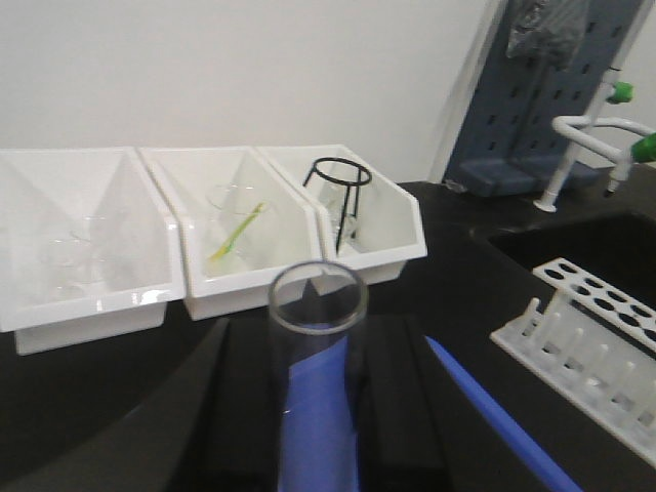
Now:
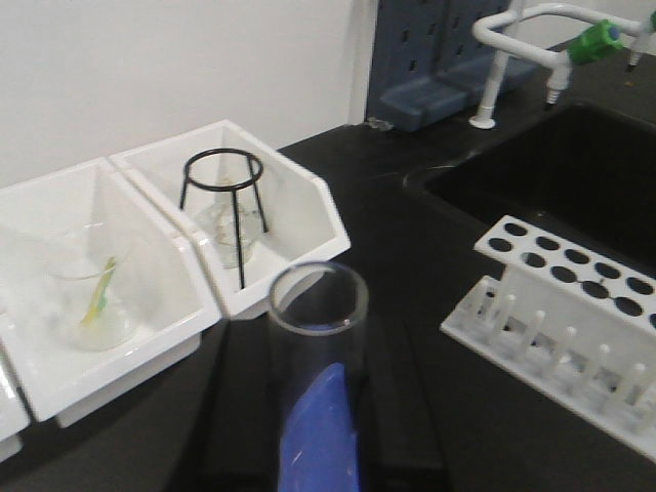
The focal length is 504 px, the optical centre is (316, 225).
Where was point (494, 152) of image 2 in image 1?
[552, 231]
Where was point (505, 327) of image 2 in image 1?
[544, 349]
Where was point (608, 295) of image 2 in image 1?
[639, 326]
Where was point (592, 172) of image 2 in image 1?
[638, 277]
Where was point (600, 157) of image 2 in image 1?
[647, 264]
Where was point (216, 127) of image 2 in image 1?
[332, 147]
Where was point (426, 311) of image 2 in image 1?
[479, 323]
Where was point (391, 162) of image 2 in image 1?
[460, 216]
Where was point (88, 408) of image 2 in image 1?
[210, 312]
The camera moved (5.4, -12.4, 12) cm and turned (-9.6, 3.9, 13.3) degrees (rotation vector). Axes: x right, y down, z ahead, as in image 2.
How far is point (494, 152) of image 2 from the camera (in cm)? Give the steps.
Same point in image 1: (552, 231)
Lens distortion: small
Without the rotation = (552, 231) rotated by (9.6, -3.9, -13.3) degrees = (501, 97)
Shift in y = 97 - 152 = -55 px
Pixels from centre = 97 - 225 = -128 px
Depth = (focal length · move down - pixels from centre · move ahead) / shift = (504 · (-12.4) - (-128) · 12) / (-55) = (-6249.6 - (-1536)) / (-55) = -4713.6 / (-55) = 85.7 cm
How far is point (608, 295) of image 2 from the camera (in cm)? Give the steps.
Same point in image 1: (639, 326)
Lens distortion: small
Without the rotation = (639, 326) rotated by (9.6, -3.9, -13.3) degrees = (595, 170)
Shift in y = 170 - 295 = -125 px
Pixels from centre = 170 - 225 = -55 px
Depth = (focal length · move down - pixels from centre · move ahead) / shift = (504 · (-12.4) - (-55) · 12) / (-125) = (-6249.6 - (-660)) / (-125) = -5589.6 / (-125) = 44.7 cm
